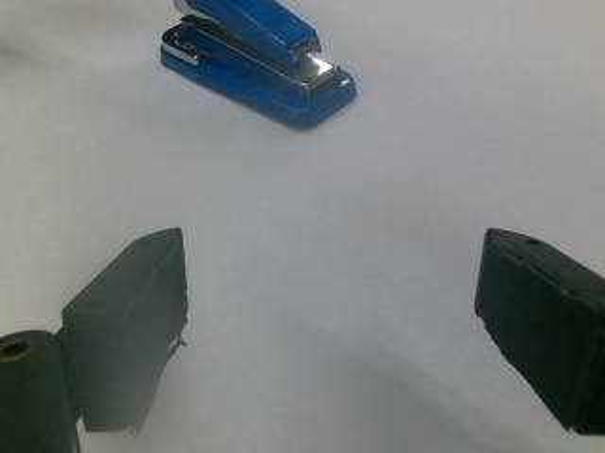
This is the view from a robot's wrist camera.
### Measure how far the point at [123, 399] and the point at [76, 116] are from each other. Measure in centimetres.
Close to 22 cm.

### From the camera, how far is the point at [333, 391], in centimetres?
Around 13 cm.

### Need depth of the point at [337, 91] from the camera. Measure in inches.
The point at [337, 91] sits about 9 in away.

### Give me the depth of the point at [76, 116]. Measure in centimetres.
It's about 24 cm away.

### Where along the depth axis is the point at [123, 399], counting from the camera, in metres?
The point at [123, 399] sits about 0.06 m away.

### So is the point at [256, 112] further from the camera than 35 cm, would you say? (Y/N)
N.

